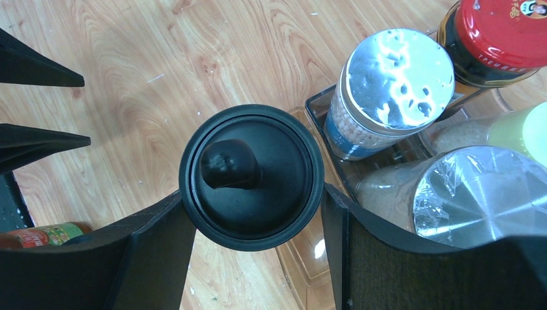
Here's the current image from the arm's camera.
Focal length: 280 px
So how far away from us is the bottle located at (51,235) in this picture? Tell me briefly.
Around 26.4 cm.

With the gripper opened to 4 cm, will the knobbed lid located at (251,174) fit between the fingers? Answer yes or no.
no

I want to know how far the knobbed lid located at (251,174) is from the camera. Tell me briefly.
9.1 cm from the camera.

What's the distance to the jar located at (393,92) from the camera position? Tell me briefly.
The camera is 14.3 cm from the jar located at (393,92).

